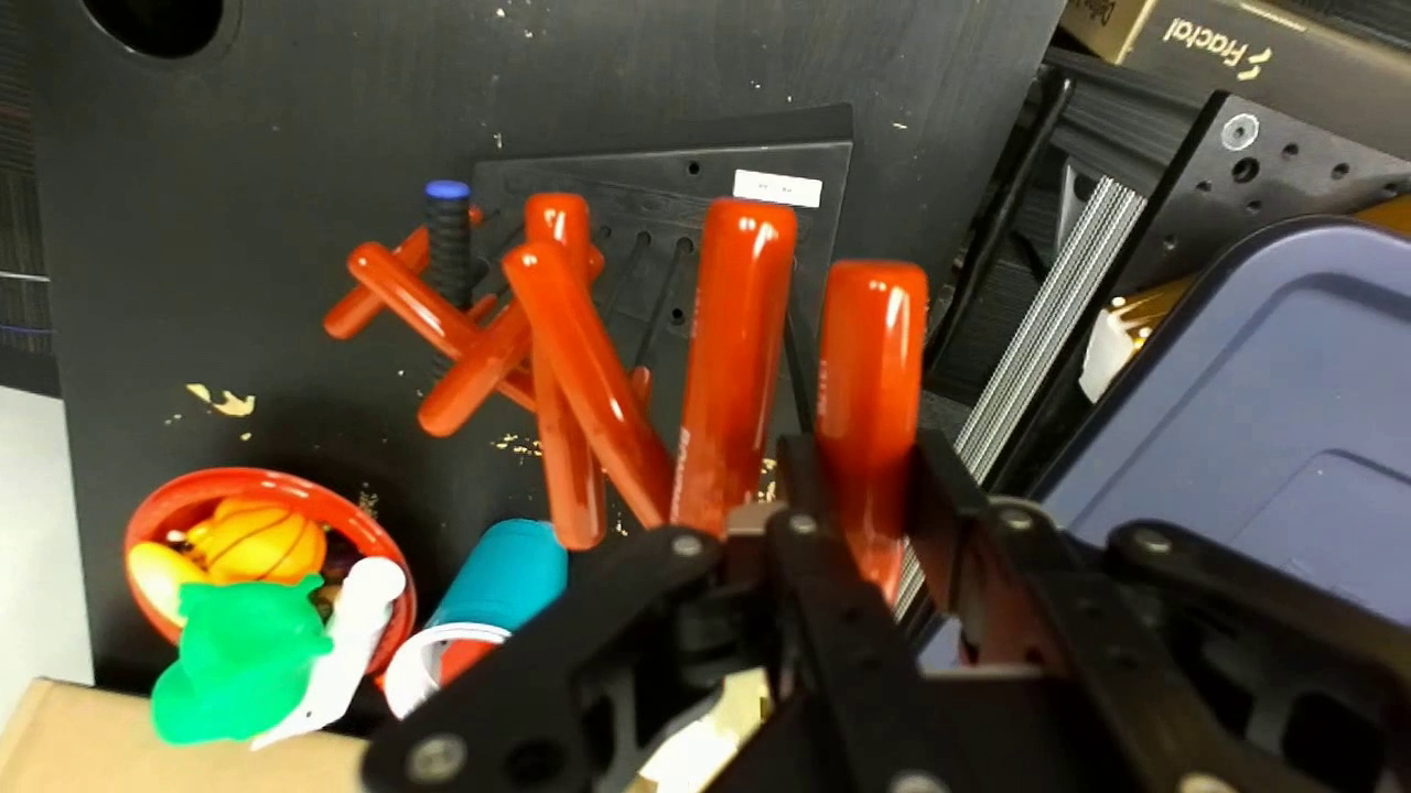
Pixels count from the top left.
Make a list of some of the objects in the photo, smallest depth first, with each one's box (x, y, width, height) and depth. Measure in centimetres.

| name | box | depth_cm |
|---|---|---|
| black metal bracket | [472, 106, 381, 331] | 42.4 |
| green plastic toy | [151, 575, 182, 170] | 42.5 |
| orange toy basketball | [186, 498, 140, 87] | 45.7 |
| yellow plastic toy | [127, 542, 81, 85] | 47.4 |
| cardboard box | [1060, 0, 351, 159] | 47.5 |
| red bowl | [123, 468, 294, 206] | 47.9 |
| blue cup | [427, 519, 141, 113] | 49.6 |

